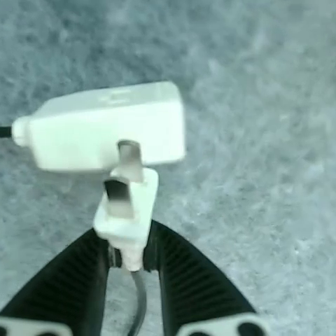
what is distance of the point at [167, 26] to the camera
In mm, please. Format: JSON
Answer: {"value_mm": 107}
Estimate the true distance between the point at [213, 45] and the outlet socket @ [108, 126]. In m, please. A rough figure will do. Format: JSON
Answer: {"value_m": 0.05}
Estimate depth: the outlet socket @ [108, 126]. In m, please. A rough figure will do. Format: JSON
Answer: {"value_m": 0.10}
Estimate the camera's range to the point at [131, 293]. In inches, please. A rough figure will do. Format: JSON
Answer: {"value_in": 6}
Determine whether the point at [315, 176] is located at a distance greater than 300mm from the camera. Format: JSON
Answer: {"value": false}
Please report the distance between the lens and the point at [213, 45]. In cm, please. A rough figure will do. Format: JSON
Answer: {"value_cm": 11}
